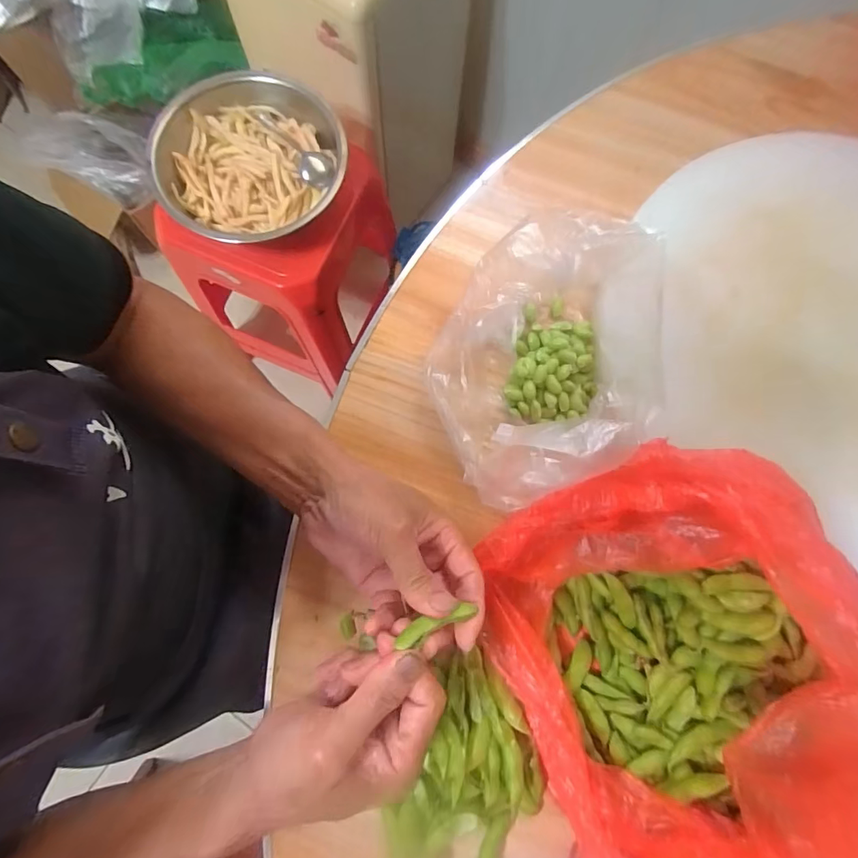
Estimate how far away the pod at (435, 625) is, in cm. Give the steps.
Edges: (394, 648), (474, 605)
Real size ≈ 5.4 cm
Size in pixels = √((474 − 394)² + (648 − 605)²) = 91 px
Focal length ≈ 460 px
Distance from the camera = focal length × real size ÷ size in pixels = 460 × 5.4 ÷ 91 = 27.3 cm
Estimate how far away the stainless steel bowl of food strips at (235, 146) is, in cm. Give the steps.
Edges: (148, 156), (347, 156)
Real size ≈ 30.0 cm
Size in pixels = 347 − 148 = 199 px
Distance from the camera = focal length × real size ÷ size in pixels = 460 × 30.0 ÷ 199 = 69.3 cm
